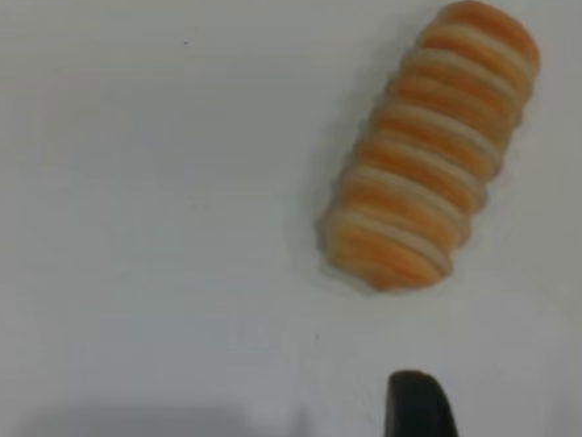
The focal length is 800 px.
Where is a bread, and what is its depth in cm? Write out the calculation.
Pixel: (429, 145)
Edges: (366, 284), (499, 11)
Apparent span = sqrt((499 - 366)^2 + (284 - 11)^2) = 304 px
True span ≈ 12.0 cm
Depth = focal length * true span / apparent span = 800 * 12.0 / 304 = 31.6 cm
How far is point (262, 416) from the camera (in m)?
0.321
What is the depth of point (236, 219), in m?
0.349
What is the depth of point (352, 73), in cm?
37.5
